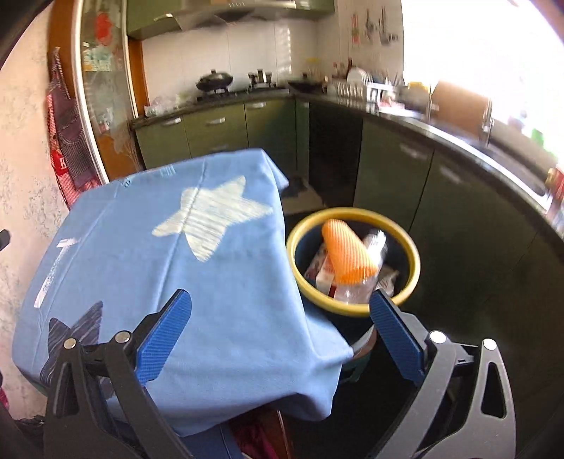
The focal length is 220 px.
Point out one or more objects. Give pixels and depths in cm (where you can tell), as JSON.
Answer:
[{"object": "orange foam net sleeve", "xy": [347, 252]}, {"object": "blue star-print cloth", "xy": [169, 254], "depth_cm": 29.3}]

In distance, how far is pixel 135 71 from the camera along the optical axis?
114.8 centimetres

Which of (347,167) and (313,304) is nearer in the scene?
(313,304)

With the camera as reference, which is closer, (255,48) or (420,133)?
(420,133)

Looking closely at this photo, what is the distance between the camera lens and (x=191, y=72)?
146.5cm

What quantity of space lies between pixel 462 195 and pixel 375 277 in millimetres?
396

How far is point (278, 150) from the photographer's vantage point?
5.531 feet

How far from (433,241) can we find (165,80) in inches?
89.39

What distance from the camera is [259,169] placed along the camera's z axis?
0.467m

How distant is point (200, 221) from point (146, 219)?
12.8 cm

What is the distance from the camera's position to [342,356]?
21.1cm

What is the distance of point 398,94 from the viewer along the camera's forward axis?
1.021 m

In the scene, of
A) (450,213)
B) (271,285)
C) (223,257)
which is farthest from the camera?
(450,213)

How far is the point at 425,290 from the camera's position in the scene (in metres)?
0.663

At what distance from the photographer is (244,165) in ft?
1.575

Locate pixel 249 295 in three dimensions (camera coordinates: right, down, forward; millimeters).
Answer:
(-34, 73, 238)

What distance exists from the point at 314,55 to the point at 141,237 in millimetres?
2268

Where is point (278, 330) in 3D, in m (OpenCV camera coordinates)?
(-0.001, 0.100, 0.205)
